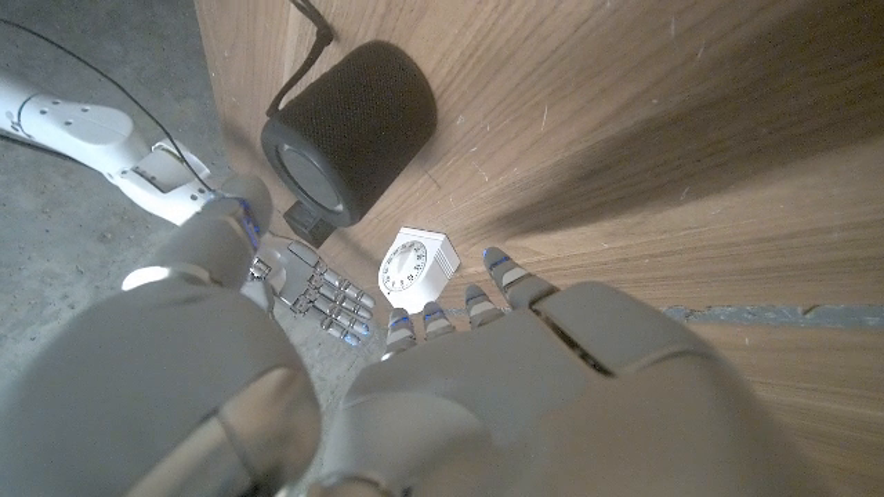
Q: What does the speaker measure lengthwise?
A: ~12.1 cm
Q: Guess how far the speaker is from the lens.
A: ~19.2 cm
